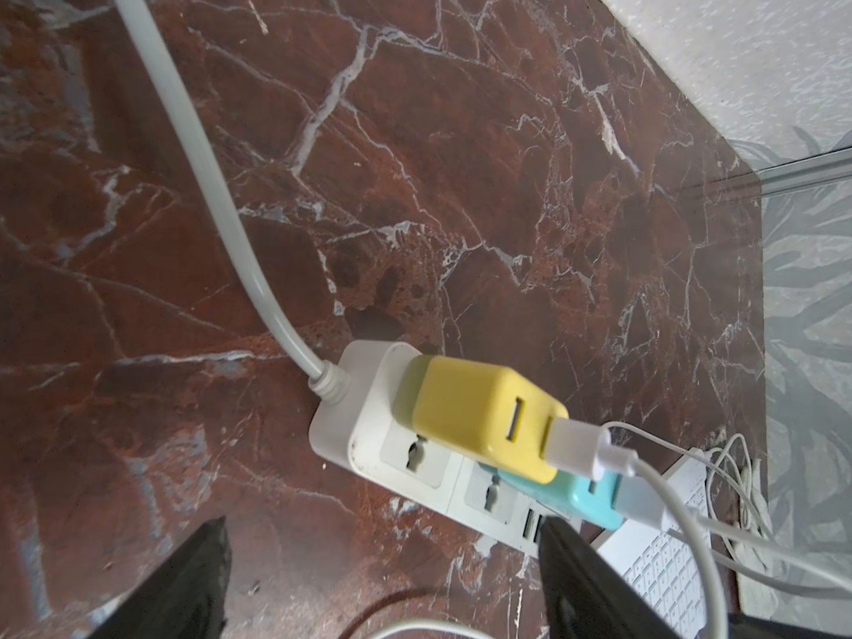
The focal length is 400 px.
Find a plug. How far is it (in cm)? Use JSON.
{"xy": [481, 410], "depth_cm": 12.0}
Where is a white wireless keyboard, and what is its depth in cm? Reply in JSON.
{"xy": [650, 558], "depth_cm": 32.0}
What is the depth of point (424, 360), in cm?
15.0
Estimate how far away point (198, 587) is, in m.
0.080
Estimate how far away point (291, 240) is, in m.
0.160
